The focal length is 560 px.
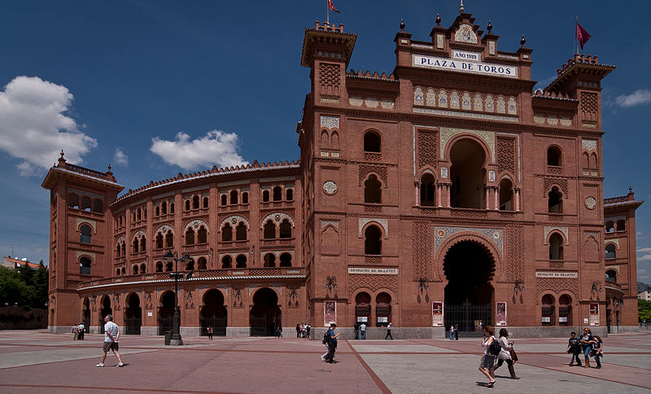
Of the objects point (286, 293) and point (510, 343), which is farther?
point (286, 293)

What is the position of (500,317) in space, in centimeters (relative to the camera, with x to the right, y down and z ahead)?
(1224, 844, 3888)

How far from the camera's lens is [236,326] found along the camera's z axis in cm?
4403

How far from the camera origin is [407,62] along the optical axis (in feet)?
132

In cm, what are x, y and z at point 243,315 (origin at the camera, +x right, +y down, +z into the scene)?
(-647, 937, 4406)

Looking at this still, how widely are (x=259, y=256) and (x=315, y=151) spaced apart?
51.8ft

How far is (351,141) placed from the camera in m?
38.9

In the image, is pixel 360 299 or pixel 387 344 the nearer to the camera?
pixel 387 344

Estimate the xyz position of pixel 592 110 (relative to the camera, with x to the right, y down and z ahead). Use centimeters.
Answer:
(2069, -673, 4322)

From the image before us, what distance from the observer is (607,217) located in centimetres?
6762

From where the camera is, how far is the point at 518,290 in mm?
39406

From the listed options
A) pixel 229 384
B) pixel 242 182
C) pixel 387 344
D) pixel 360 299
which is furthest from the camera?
pixel 242 182

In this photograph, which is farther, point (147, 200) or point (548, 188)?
point (147, 200)

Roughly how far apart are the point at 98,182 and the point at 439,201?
42.7m

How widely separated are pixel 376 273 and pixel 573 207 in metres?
16.2

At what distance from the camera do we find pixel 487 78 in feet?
135

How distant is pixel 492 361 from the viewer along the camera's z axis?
48.9ft

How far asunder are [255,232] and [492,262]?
21281 millimetres

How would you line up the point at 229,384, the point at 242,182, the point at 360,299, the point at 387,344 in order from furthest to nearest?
the point at 242,182
the point at 360,299
the point at 387,344
the point at 229,384

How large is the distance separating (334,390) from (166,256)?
72.1ft

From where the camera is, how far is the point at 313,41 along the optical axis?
39031mm

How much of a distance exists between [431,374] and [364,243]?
21108mm

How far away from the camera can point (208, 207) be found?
173ft
